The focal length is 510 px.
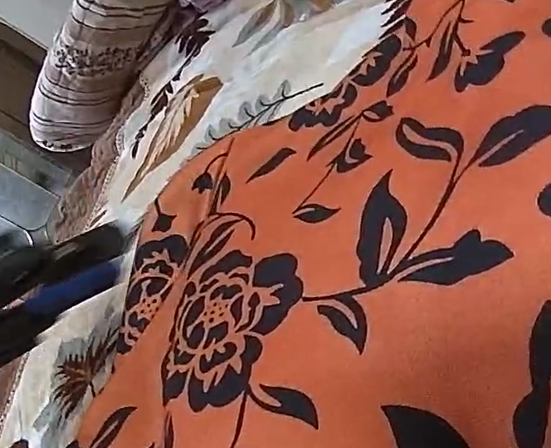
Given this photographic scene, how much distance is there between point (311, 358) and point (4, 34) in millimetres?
1163

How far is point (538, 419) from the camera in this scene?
0.10 m

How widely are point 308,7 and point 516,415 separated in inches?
16.76

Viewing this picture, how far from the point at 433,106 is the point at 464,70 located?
1.7 centimetres

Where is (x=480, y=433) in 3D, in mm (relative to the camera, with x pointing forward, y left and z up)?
(104, -47, -47)

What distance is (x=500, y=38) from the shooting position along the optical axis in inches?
6.05

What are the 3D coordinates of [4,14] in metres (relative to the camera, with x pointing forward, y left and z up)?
(0.994, 0.618, 0.510)

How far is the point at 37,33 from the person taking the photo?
1.05 metres

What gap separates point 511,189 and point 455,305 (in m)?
0.03

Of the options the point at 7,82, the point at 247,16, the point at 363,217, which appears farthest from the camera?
the point at 7,82

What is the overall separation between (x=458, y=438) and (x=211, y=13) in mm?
572

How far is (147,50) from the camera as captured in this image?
65.0cm

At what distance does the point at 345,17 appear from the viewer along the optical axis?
0.39m

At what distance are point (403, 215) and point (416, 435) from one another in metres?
0.07

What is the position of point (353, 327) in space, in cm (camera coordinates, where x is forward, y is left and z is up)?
(14.5, -2.2, -3.0)

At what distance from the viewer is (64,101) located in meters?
0.67

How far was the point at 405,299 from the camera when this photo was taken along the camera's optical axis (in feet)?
0.44

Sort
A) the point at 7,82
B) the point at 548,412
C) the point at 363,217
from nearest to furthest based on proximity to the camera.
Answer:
the point at 548,412
the point at 363,217
the point at 7,82

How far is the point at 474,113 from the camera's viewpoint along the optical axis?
14.6 centimetres

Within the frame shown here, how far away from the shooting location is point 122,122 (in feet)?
2.23

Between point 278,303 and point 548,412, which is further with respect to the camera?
point 278,303

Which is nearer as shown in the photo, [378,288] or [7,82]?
[378,288]

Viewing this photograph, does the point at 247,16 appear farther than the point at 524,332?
Yes
